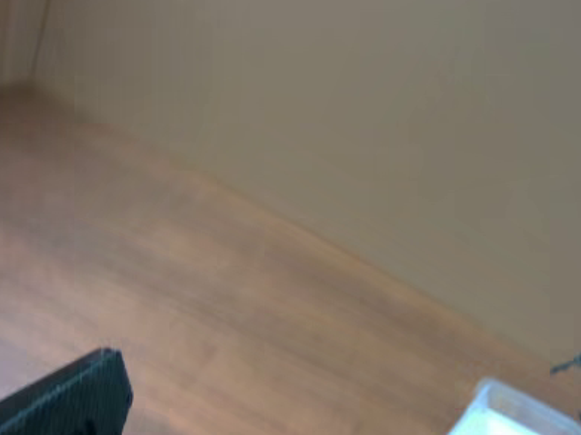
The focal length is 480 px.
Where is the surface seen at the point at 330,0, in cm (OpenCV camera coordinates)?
(4.9, -26.4, 57.6)

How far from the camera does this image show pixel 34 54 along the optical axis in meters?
0.769

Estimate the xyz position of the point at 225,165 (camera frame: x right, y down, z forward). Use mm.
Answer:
(-93, -77, 731)

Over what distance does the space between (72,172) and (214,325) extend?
285 mm

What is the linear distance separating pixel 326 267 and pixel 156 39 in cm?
39.3

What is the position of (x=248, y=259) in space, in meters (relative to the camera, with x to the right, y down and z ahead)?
(-0.052, 0.054, 0.653)

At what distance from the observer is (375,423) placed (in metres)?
0.513

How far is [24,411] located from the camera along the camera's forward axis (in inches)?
2.95

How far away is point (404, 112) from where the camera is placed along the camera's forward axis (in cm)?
60.5

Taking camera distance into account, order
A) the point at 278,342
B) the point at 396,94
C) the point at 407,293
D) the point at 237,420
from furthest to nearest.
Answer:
1. the point at 407,293
2. the point at 396,94
3. the point at 278,342
4. the point at 237,420

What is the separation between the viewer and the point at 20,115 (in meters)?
0.711

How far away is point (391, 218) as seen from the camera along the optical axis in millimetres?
683

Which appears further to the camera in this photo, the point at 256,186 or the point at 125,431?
the point at 256,186

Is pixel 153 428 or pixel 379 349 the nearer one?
pixel 153 428

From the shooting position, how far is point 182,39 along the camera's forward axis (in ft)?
2.186

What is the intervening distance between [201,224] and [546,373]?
22.18 inches

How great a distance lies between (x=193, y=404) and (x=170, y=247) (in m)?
0.214

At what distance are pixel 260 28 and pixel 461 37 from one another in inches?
9.97

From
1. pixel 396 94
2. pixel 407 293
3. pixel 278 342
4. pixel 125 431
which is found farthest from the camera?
pixel 407 293

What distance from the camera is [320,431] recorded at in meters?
0.481

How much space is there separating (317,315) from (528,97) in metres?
0.375

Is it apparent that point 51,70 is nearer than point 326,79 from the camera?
No

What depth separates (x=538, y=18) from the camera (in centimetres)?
50.5
